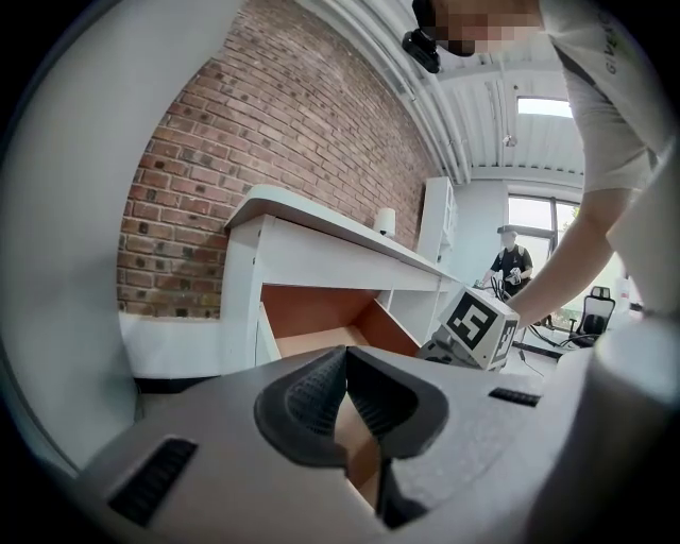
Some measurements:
Query: So how far away from us is point <377, 206> in this picture? Tell me briefly.
Result: The distance from the camera to point <377, 206> is 116.6 cm.
Query: Note to self: check how much farther point <346, 192> is from the camera than point <320, 170>. Tell me briefly.
Result: Point <346, 192> sits deeper in the scene than point <320, 170>, by 15.8 cm.
Query: Tell me how far into the scene point <432, 275> sits, measured from the camera. Tell me briefly.
Result: Point <432, 275> lies at roughly 64.7 cm from the camera.
Query: Point <350, 169> closer than 70 cm to the lens? Reply YES or NO.
Result: NO
